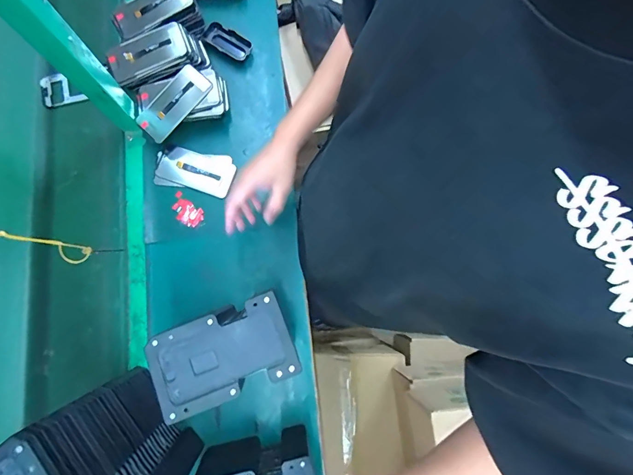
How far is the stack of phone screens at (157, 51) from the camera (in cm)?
70.4
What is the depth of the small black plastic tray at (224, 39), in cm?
74.9
